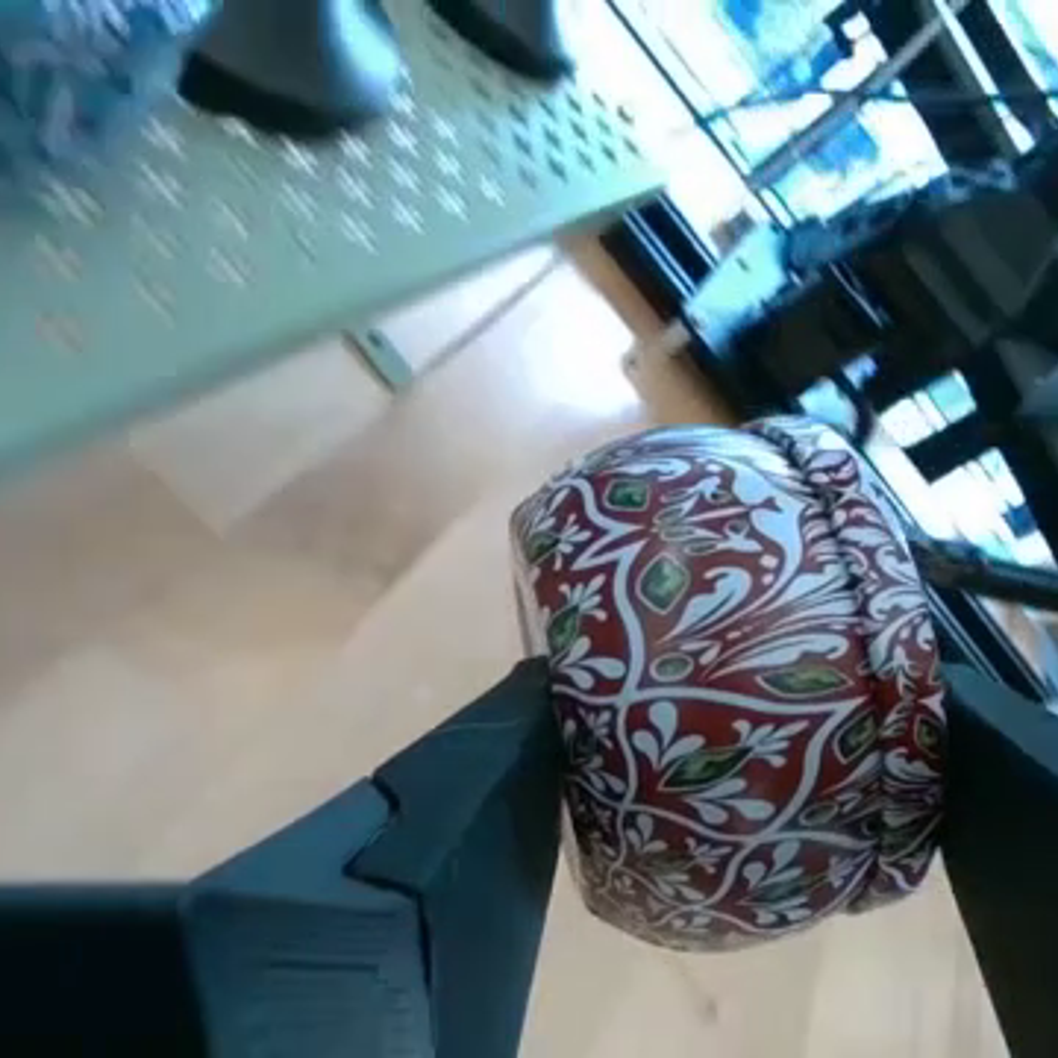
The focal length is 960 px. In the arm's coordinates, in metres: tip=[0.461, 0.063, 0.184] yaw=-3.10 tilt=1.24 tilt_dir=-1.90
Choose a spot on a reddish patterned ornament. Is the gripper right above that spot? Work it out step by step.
Reddish patterned ornament: pixel (727, 621)
Spot straight below the gripper: (743, 704)
Offset right in the image ~ -0.016 m
Offset up in the image ~ -0.002 m
Image right, in the arm's axes = (cos(yaw), sin(yaw)) = (cos(-3.10), sin(-3.10)) = (-0.999, -0.042)
Image up, in the arm's axes = (-sin(yaw), cos(yaw)) = (0.042, -0.999)
Move = offset right * image right + offset up * image up = -0.016 * (-0.999, -0.042) + (-0.002) * (0.042, -0.999) = (0.016, 0.003) m
Target = tip + move = (0.461, 0.063) + (0.016, 0.003) = (0.477, 0.066) m
Length of the move = sqrt(0.016**2 + 0.003**2) = 0.016 m
Lined up (within 0.02 m)? 0.016 < 0.02, so yes
